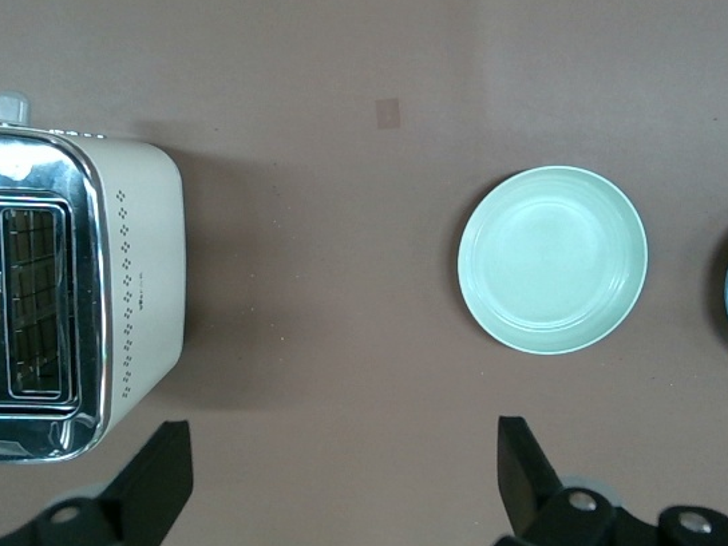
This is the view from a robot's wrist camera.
* **object width the pale green plate:** 0.20 m
* **the toaster vs the pale green plate closest:** the toaster
